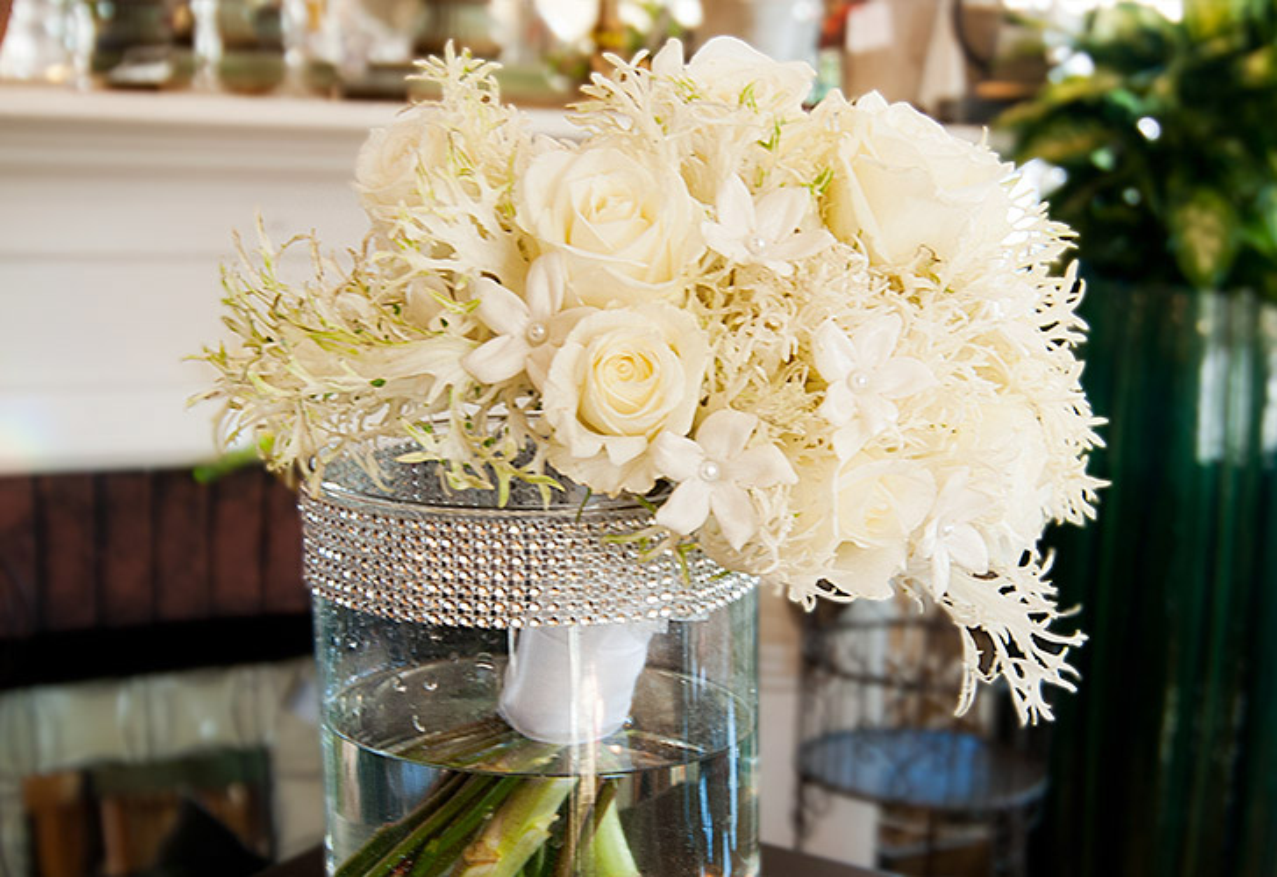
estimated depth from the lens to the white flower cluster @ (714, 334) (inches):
24
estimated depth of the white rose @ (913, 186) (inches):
25
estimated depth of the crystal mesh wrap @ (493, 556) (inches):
26
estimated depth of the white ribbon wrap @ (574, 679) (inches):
27
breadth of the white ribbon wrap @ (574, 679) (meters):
0.04
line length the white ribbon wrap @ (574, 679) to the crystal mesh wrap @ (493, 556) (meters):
0.05
